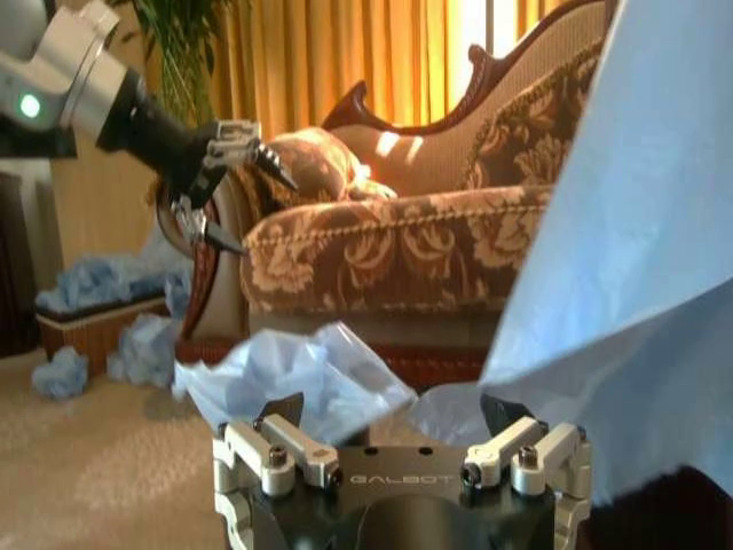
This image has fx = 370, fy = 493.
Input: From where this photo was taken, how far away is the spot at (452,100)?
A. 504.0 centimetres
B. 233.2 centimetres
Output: B
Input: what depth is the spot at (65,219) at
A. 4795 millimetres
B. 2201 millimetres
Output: B
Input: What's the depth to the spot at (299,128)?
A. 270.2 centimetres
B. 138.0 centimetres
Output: A
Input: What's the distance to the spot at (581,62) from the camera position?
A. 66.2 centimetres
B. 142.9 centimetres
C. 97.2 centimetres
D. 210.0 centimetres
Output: B
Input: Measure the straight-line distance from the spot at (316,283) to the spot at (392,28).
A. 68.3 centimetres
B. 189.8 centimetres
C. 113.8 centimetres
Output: B
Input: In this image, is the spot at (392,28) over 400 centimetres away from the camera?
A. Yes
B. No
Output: B
